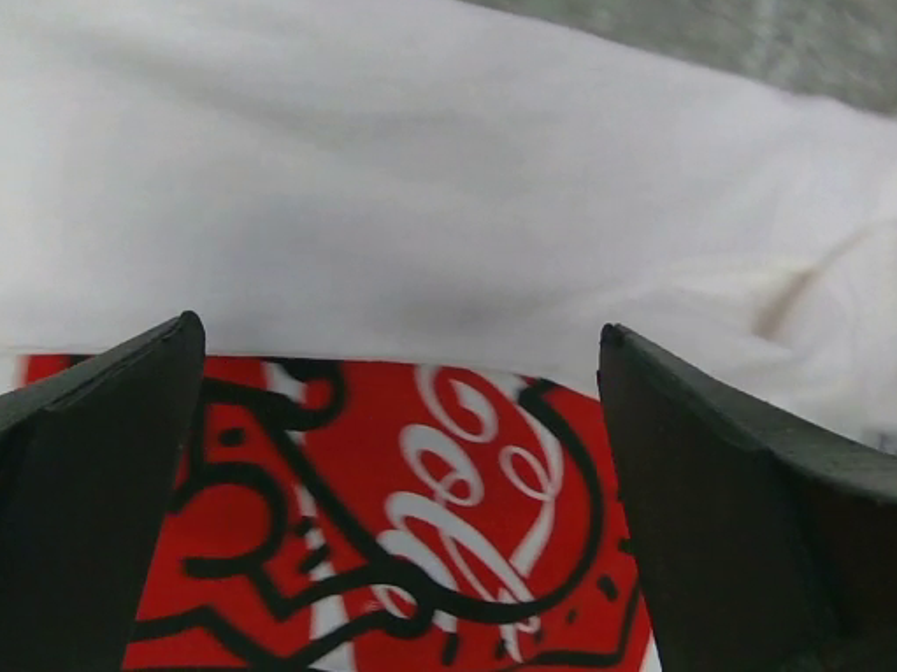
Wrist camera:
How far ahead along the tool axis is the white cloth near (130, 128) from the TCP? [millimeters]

71mm

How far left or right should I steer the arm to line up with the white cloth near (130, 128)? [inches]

left: 3.2in

